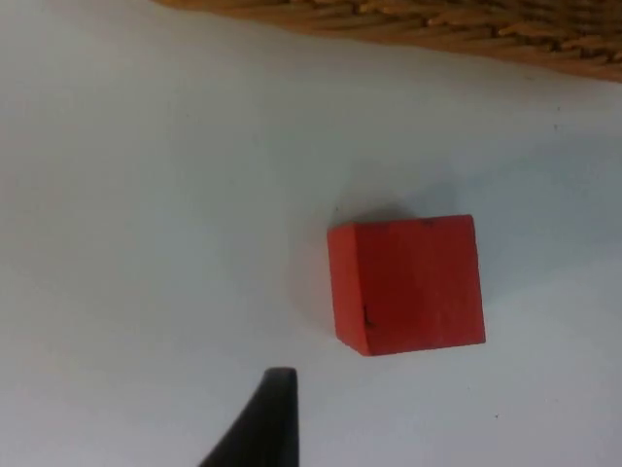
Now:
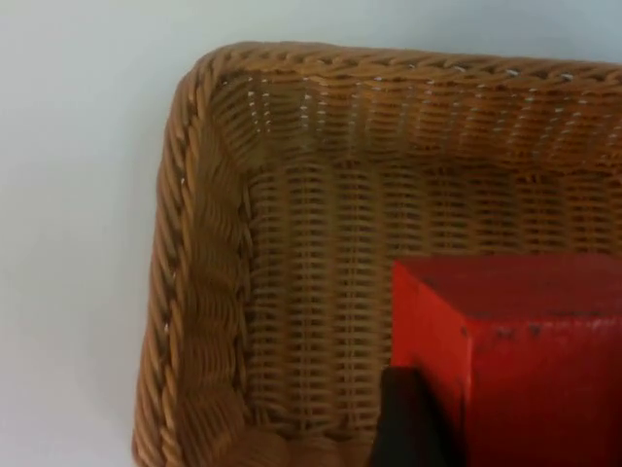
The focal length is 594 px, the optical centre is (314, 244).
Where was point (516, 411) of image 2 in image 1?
moved
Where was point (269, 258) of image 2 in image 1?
out of view
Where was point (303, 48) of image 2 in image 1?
out of view
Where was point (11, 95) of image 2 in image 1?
out of view
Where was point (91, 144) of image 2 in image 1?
out of view
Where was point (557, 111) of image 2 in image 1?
out of view
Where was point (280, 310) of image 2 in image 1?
out of view
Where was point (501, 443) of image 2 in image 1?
moved
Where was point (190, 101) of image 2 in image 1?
out of view
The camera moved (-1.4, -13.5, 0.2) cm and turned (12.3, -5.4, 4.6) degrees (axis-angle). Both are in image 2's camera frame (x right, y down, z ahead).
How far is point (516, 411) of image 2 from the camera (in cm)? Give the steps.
In image 1: it moved, so can't triangulate
Estimated depth ~ 8.9 cm
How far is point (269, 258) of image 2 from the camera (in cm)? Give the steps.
In image 1: out of view, so can't triangulate
Estimated depth ~ 28.4 cm
